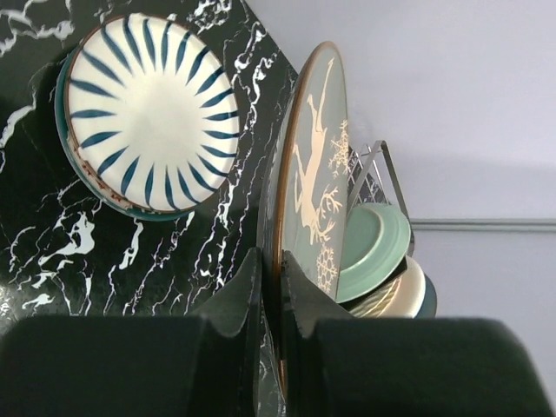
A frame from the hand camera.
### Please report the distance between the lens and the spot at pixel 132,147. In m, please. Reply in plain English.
Somewhere near 0.342m.

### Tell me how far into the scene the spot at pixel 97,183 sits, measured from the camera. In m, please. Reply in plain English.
0.313m.

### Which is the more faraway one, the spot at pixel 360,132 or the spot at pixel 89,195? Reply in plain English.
The spot at pixel 360,132 is deeper.

